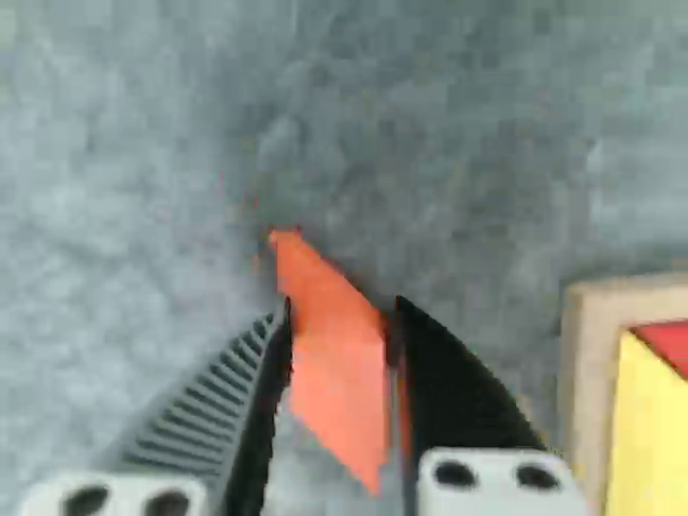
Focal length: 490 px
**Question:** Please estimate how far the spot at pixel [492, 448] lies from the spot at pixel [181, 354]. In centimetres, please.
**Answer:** 9.1 cm.

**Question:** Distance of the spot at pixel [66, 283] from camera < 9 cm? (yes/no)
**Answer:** No.

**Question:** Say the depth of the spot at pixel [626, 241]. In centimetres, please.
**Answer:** 12.5 cm.

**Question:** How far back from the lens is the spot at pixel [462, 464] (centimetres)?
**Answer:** 7.3 cm.

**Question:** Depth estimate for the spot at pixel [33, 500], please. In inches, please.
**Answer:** 2.7 in.

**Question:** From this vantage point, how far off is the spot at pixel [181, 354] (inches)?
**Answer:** 5.5 in.

